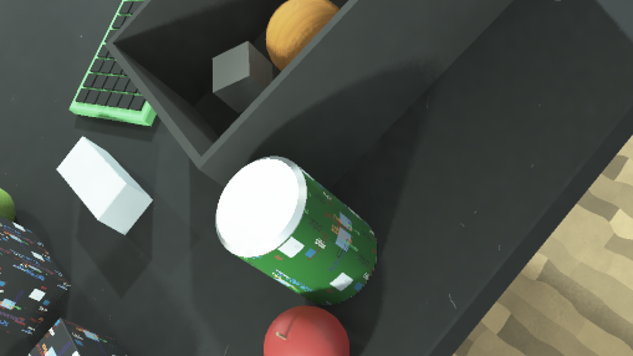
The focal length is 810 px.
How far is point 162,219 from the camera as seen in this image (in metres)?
0.749

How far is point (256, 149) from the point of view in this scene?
0.595m

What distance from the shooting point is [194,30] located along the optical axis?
739 millimetres

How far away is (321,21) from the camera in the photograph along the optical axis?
662mm

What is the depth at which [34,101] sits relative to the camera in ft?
3.117

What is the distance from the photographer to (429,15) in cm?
61.1

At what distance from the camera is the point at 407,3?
1.941 ft

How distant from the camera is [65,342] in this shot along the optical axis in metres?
0.640

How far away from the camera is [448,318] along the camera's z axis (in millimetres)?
564

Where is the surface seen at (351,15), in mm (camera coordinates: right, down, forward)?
(24, -113, 570)
